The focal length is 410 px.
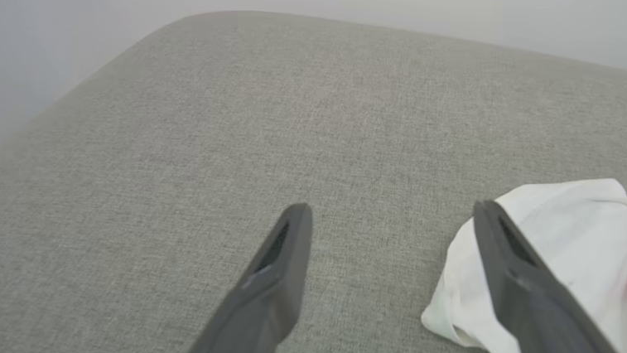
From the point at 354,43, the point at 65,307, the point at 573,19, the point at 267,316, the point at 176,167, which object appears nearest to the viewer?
the point at 267,316

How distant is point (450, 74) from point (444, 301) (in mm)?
220

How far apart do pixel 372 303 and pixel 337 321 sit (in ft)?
0.06

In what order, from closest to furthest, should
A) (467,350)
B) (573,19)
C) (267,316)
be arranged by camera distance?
(267,316) → (467,350) → (573,19)

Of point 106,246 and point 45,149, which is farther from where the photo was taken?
point 45,149

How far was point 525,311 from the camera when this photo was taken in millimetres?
67

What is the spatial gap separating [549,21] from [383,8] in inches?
8.85

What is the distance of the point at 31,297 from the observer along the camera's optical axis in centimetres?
20.8

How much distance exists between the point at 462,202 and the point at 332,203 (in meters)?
0.07

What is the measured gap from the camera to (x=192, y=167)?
0.843 ft

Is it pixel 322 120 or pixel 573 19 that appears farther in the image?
pixel 573 19

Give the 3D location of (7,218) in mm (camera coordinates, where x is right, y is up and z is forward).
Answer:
(-161, -22, 247)

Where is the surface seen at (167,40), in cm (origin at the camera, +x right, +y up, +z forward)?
(-13.4, 12.8, 40.3)

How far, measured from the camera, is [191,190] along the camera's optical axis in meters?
0.24

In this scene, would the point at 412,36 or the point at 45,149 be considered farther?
the point at 412,36

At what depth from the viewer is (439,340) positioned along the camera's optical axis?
0.17 m

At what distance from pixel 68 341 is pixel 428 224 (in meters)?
0.17

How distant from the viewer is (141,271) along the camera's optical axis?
0.686 feet

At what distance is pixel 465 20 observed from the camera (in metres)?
0.51

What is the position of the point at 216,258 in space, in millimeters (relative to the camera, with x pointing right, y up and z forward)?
(-45, -39, 209)

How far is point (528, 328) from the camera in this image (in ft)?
0.22

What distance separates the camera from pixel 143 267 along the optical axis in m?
0.21

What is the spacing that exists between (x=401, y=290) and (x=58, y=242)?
0.565ft
